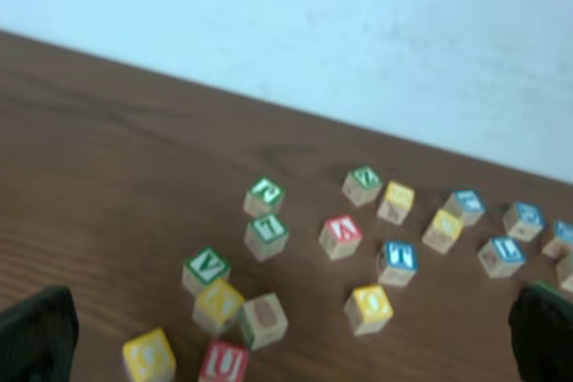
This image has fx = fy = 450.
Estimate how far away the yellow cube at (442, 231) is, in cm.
48.6
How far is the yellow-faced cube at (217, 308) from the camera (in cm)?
36.9
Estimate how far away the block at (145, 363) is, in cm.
30.9
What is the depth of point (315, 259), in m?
0.458
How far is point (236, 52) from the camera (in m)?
0.585
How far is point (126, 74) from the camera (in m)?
0.604
